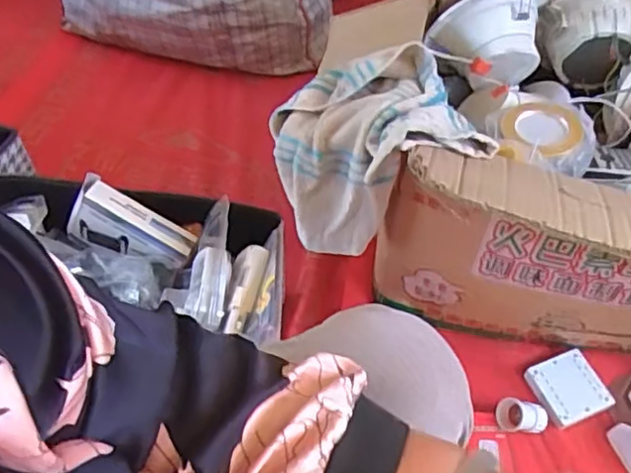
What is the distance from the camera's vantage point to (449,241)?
77.7cm

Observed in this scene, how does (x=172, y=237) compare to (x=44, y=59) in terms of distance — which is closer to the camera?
(x=172, y=237)

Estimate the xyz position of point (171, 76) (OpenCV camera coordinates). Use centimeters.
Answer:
(-30.1, -33.3, 130.9)

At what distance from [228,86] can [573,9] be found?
0.685 metres

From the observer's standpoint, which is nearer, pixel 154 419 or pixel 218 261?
pixel 154 419

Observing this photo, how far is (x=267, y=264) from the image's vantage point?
76.6 cm

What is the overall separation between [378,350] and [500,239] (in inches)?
15.53

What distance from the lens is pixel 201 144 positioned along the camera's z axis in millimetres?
1210

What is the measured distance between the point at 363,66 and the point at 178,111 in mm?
602

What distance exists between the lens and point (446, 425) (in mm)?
385

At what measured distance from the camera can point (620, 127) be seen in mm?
822

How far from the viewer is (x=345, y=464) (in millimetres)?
339

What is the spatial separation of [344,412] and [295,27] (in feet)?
3.485

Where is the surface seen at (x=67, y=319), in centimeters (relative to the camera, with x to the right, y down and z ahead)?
(-10.6, 3.6, 27.2)

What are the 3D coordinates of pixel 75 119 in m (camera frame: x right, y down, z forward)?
(-0.479, -0.234, 1.256)

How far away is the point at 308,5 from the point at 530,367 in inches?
31.84

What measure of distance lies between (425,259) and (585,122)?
10.03 inches

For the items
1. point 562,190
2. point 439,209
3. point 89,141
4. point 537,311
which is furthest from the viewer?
point 89,141

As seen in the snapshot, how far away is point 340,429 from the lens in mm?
321

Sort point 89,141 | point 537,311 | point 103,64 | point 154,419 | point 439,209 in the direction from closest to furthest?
point 154,419
point 439,209
point 537,311
point 89,141
point 103,64

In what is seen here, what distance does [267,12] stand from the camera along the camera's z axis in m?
1.207

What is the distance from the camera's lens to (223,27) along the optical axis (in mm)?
1204

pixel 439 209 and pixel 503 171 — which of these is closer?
pixel 503 171
